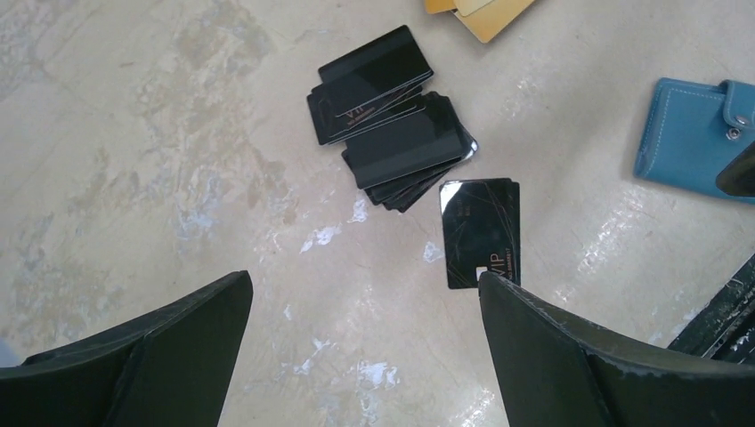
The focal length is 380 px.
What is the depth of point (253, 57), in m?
0.343
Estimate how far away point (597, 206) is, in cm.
29.8
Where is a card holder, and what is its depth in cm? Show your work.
Location: (698, 135)
Edges: (693, 190), (714, 86)
Size in pixels = sqrt((714 - 693)^2 + (190 - 86)^2) = 106 px
Physical size ≈ 7.6 cm
Depth = focal length * physical size / size in pixels = 380 * 7.6 / 106 = 27.2 cm
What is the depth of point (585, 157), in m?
0.300
